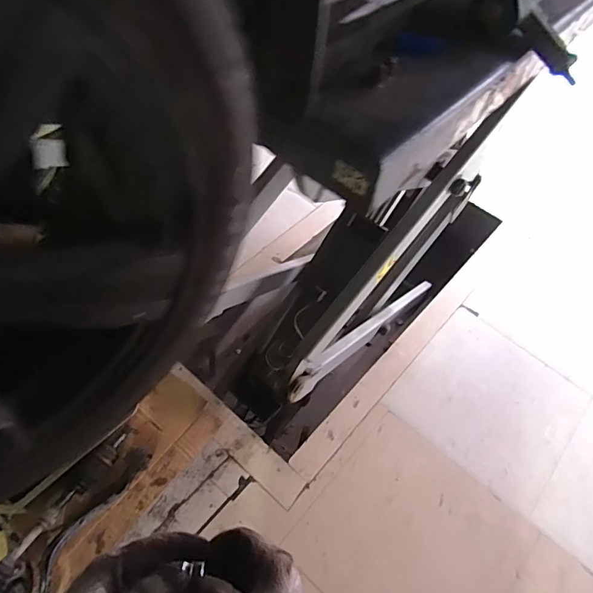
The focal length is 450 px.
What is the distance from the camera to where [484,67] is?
26.92 inches

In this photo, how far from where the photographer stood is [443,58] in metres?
0.69

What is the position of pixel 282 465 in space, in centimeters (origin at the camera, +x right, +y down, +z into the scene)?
(-4.5, 53.7, 140.5)

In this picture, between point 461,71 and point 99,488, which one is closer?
point 461,71

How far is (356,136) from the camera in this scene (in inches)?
21.77

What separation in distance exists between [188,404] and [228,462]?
232 mm

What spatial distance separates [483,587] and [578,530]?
0.39 meters

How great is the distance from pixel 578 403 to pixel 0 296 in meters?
1.70

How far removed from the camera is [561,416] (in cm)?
149.7

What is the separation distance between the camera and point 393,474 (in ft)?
4.60

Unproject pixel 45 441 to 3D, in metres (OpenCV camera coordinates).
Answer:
(-0.256, 0.148, 0.450)

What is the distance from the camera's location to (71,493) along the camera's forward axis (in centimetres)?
124.5

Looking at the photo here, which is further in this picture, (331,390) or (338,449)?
(331,390)

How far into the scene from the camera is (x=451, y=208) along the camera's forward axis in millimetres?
1653

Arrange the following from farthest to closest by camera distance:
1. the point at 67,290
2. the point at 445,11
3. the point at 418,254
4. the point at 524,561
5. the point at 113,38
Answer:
the point at 418,254
the point at 524,561
the point at 445,11
the point at 67,290
the point at 113,38

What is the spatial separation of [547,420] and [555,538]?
361 mm

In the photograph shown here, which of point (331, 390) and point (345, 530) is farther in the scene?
point (331, 390)

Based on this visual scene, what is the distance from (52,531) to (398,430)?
3.465 feet

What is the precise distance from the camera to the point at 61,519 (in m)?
1.22

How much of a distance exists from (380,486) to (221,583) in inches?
45.03

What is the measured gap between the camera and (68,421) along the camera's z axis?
456mm

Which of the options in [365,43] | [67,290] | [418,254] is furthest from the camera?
[418,254]

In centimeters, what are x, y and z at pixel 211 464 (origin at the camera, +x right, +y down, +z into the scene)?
(-26.4, 52.6, 138.0)
